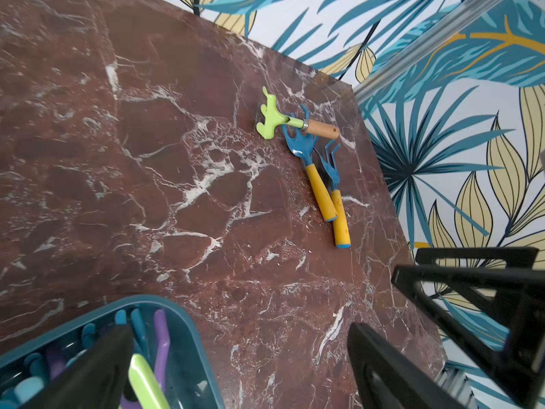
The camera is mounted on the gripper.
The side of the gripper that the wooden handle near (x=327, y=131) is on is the right.
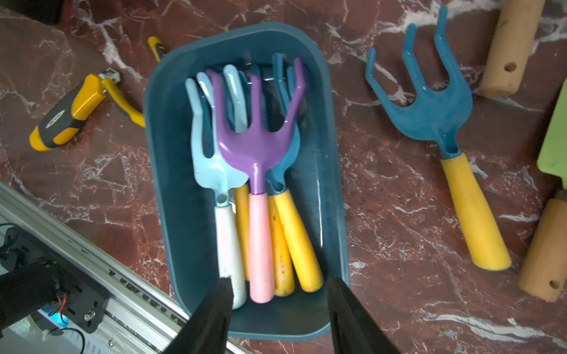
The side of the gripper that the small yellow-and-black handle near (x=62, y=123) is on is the left.
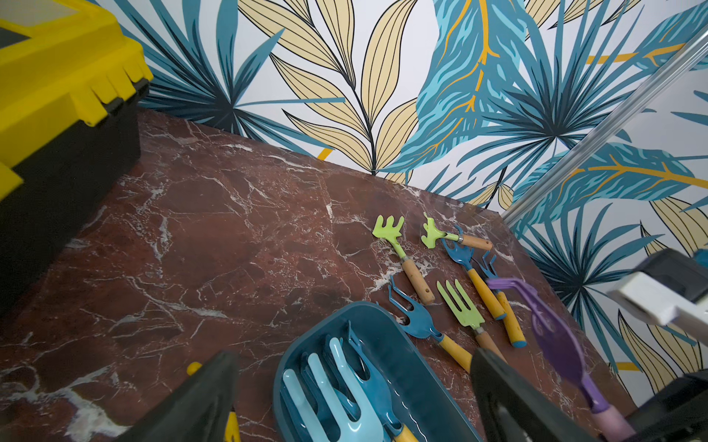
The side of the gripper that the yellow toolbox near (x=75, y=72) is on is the left.
